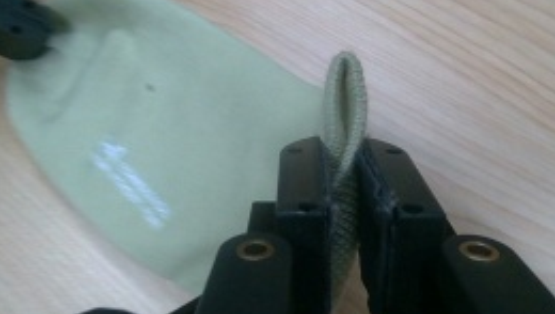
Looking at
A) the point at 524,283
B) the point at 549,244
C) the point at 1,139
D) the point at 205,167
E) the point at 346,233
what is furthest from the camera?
the point at 1,139

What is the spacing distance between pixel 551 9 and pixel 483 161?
0.067m

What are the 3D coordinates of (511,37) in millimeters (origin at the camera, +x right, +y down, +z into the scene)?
(85, -44, 166)

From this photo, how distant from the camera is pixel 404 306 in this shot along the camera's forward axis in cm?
7.9

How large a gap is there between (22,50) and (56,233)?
0.072 metres

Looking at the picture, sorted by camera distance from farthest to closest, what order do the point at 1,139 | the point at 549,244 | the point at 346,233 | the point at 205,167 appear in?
the point at 1,139
the point at 205,167
the point at 549,244
the point at 346,233

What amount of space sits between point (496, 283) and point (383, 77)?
0.114m

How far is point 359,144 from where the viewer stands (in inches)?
4.10

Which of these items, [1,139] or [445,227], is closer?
[445,227]

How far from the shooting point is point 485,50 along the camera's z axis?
0.543 ft

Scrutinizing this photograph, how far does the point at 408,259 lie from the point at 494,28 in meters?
0.126

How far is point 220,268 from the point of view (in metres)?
0.069

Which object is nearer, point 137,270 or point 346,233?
point 346,233

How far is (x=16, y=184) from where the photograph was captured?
0.573 ft

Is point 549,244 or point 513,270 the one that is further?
point 549,244

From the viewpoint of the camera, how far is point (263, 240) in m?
0.076

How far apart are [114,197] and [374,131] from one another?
0.309 ft

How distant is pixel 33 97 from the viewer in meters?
0.185

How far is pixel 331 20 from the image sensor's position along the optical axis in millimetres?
180

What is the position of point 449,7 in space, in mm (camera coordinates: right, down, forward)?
(66, -57, 174)

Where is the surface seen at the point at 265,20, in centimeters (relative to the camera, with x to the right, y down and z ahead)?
(-0.4, -5.4, 18.4)

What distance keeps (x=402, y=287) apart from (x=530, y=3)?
142 mm

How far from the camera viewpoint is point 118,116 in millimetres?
174
